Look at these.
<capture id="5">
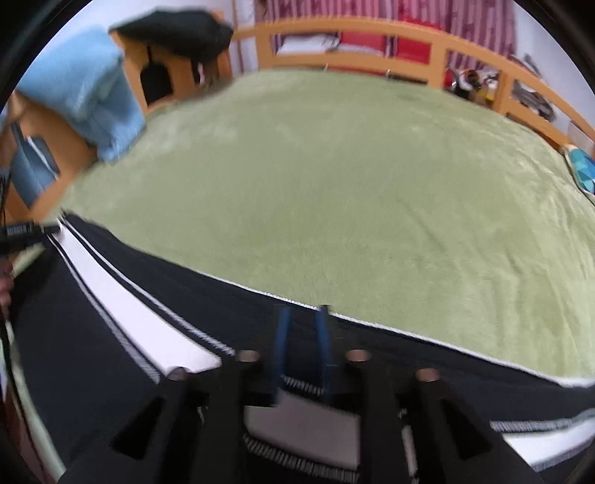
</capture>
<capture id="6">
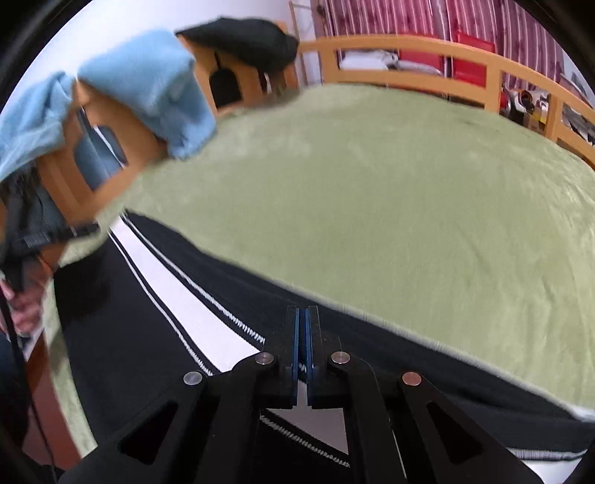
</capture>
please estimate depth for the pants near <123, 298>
211 mm
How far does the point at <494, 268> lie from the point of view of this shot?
169 mm
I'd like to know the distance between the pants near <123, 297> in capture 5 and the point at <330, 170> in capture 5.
246 mm
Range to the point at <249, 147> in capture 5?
300 mm
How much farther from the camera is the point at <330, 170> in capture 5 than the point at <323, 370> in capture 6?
175 mm
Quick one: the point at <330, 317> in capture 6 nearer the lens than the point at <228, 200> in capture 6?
Yes
